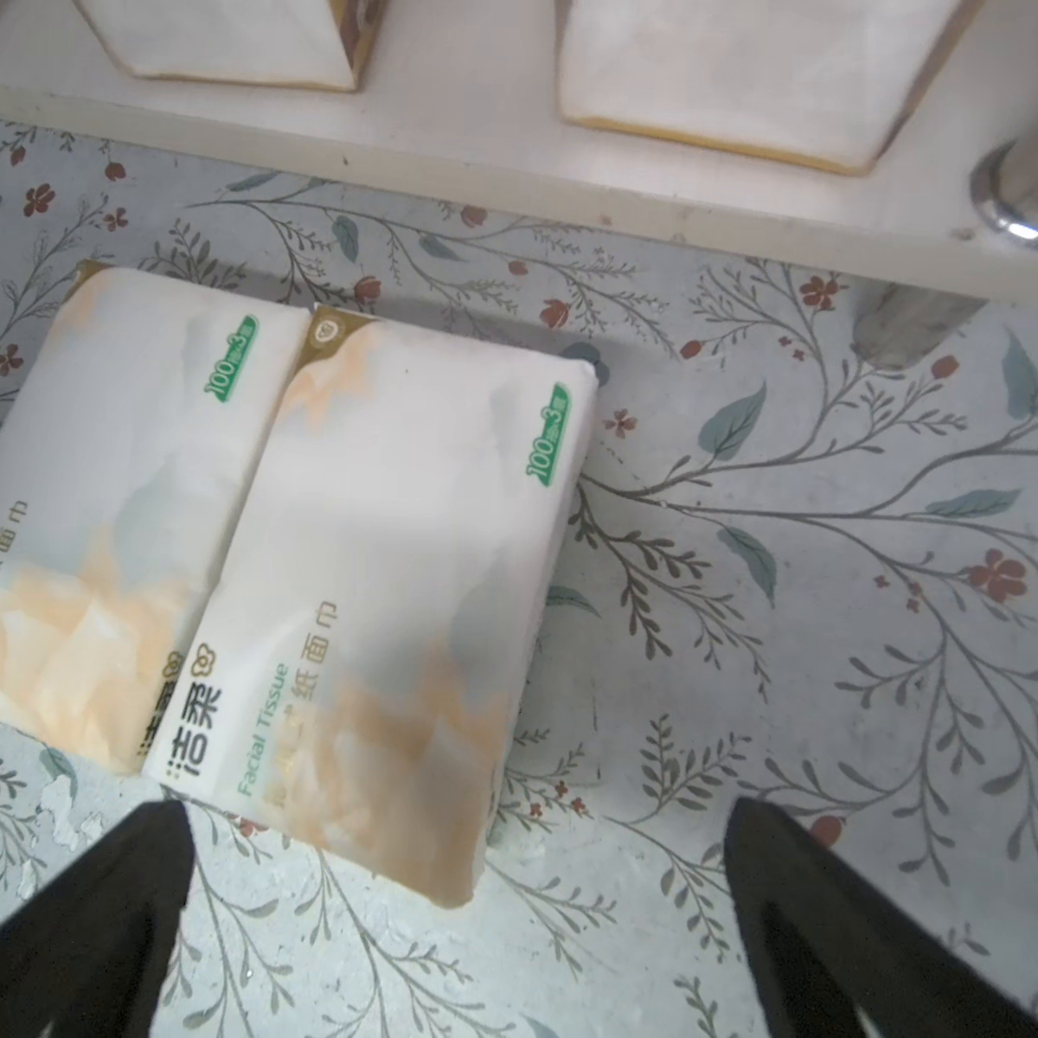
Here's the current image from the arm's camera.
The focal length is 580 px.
(1) Seen from the camera, in which direction would pushing the white tissue pack at (68, 586) sideways first bring it nearer to the outer white pack at (241, 41): right or left?
Solution: Right
(2) After the outer white pack at (241, 41) and the white tissue pack at (68, 586) trade places, the outer white pack at (241, 41) ends up on which side of where it started in the image, right or left?
Solution: Left
(3) Pushing a blind up over this picture from the bottom, which disappears first: the inner white pack at (339, 715) or the outer white pack at (241, 41)?
Solution: The inner white pack
